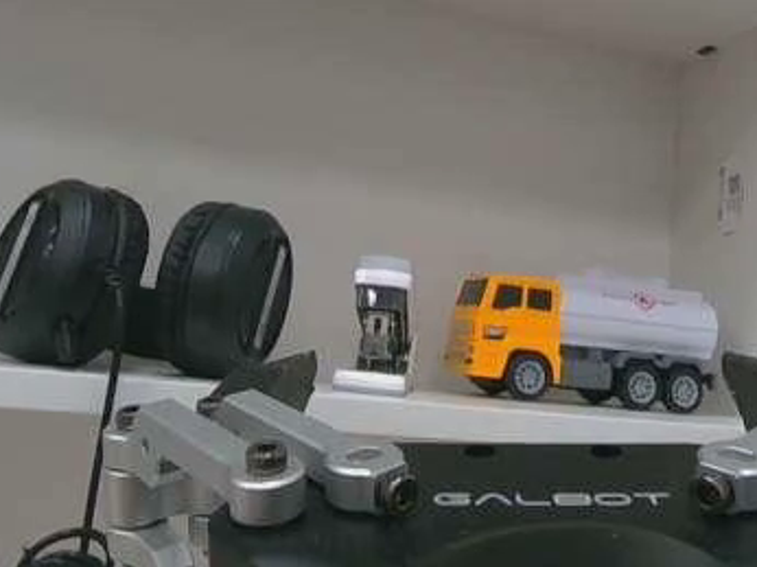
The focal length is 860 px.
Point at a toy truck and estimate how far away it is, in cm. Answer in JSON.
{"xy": [600, 336], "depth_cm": 61.3}
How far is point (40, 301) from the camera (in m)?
0.42
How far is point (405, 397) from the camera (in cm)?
47.9
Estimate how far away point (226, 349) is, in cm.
45.5
